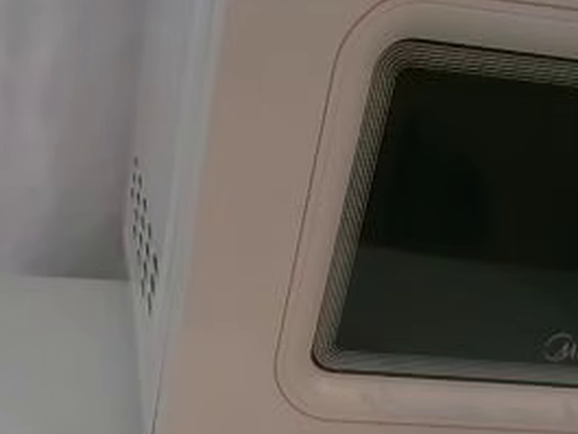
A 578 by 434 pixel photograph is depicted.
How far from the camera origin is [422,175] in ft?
1.022

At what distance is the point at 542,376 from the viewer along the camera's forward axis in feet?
1.180

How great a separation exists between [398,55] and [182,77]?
75 millimetres

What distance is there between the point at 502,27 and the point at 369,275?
94 mm

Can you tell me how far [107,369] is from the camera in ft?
1.475

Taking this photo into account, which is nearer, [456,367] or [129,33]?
[456,367]

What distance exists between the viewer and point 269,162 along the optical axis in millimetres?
292

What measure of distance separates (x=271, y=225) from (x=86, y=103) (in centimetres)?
32.9

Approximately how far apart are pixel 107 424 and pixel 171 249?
12.6 cm

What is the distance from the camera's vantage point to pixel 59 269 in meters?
0.623

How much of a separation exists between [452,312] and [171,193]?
4.57 inches

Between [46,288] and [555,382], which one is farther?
[46,288]

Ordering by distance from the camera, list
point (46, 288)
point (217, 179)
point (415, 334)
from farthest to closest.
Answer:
point (46, 288) → point (415, 334) → point (217, 179)

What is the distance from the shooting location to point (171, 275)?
0.315 m

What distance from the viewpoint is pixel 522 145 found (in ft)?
1.038

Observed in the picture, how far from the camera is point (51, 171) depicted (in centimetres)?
59.9

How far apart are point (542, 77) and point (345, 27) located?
7.2cm

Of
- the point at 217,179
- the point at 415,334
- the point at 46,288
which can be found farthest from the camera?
the point at 46,288

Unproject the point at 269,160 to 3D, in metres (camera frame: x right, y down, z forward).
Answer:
(-0.007, -0.018, 0.292)

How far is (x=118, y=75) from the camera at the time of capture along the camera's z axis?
0.590 metres

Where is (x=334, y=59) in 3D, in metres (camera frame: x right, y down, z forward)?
(0.013, -0.049, 0.285)

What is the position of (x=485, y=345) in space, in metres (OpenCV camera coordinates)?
(0.076, 0.051, 0.348)

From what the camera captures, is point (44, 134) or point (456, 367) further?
point (44, 134)
